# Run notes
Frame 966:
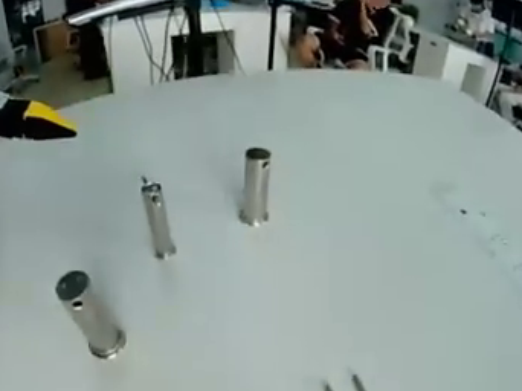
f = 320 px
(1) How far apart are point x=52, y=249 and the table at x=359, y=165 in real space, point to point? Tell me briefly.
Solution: About 13.0 inches, straight-line.
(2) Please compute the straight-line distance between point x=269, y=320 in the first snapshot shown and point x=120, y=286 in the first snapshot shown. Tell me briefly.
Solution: About 4.4 inches, straight-line.
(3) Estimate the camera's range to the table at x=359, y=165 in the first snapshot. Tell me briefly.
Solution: Approximately 14.5 inches.
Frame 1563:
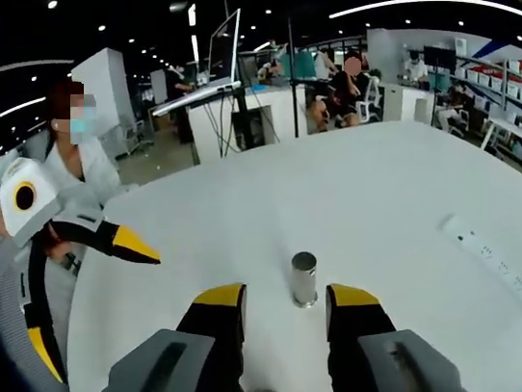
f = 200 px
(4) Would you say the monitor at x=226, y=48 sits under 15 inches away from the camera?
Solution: No
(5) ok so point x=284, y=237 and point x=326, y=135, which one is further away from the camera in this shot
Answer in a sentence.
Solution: Point x=326, y=135 is deeper.
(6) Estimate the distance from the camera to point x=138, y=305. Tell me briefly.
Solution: 7.5 inches or so.
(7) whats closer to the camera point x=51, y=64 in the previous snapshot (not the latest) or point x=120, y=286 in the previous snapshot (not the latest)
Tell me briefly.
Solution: Point x=120, y=286 in the previous snapshot (not the latest), it seems.
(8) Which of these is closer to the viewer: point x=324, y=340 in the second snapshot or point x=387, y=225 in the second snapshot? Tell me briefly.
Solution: Should be point x=324, y=340 in the second snapshot.
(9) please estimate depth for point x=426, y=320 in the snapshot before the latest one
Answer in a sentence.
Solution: It's 8.2 inches away.
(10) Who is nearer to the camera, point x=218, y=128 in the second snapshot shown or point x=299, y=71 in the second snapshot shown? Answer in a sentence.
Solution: It looks like point x=299, y=71 in the second snapshot shown is nearer.
